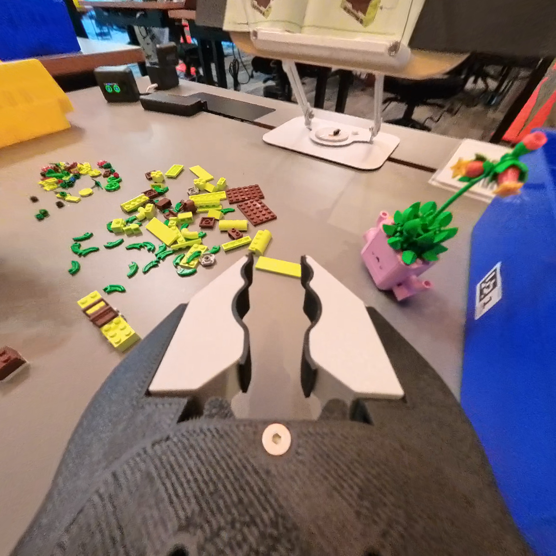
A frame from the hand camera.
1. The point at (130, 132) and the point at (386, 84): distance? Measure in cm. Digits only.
194.5
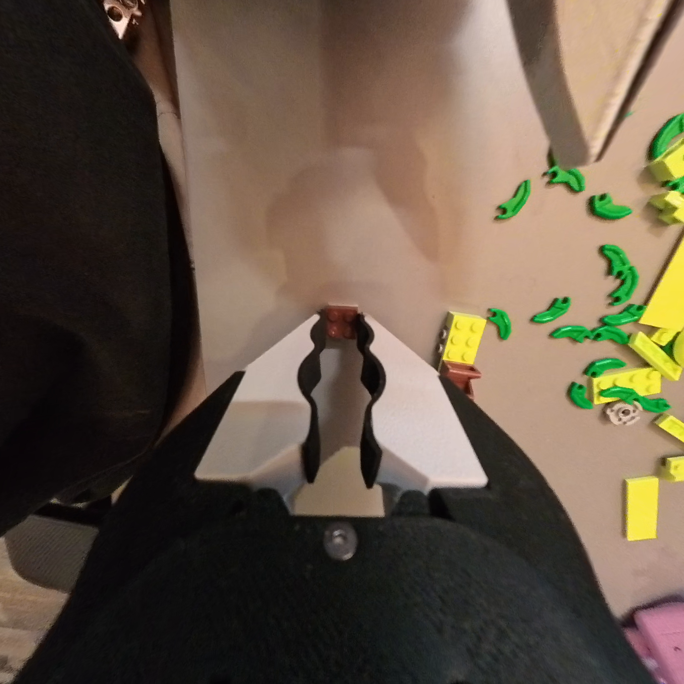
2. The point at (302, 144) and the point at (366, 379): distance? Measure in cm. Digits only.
11.4
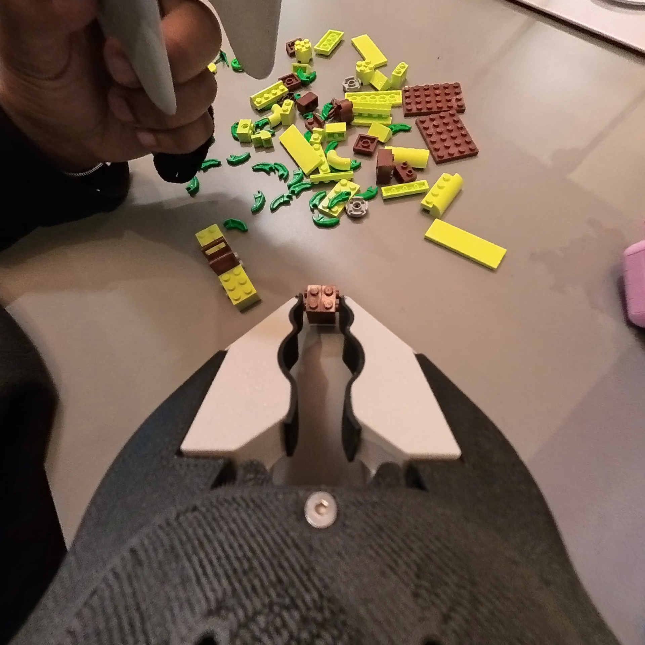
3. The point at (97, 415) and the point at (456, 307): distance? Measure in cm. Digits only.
22.1
